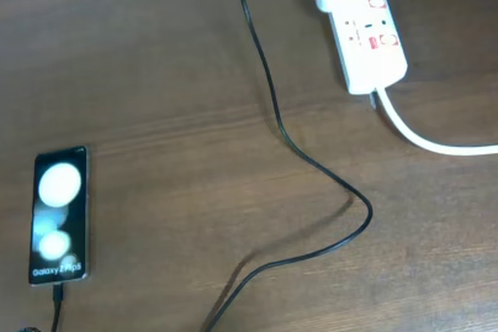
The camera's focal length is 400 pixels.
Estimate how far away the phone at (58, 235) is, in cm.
49.5
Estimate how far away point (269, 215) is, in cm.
43.1
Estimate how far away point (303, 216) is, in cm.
42.4
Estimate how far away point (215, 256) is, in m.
0.427
